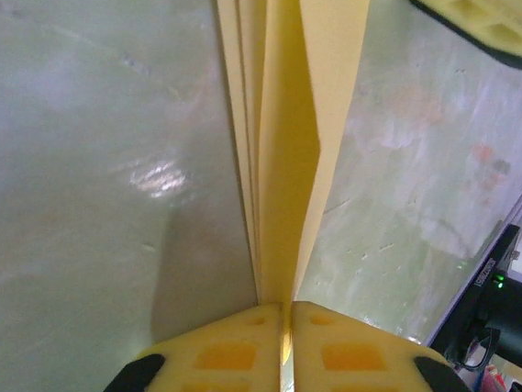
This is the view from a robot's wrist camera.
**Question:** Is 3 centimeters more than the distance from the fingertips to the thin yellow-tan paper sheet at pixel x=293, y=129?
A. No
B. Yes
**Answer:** A. No

